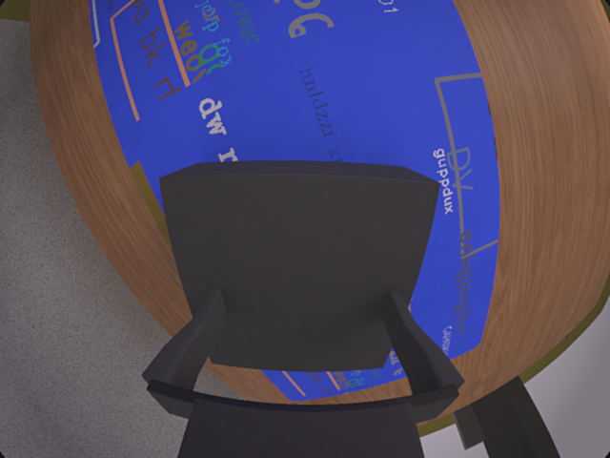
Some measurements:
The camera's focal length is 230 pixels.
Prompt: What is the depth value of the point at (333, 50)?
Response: 11.8cm

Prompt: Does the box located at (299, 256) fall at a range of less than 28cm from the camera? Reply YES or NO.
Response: YES

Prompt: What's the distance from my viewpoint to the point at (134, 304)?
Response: 47.2cm

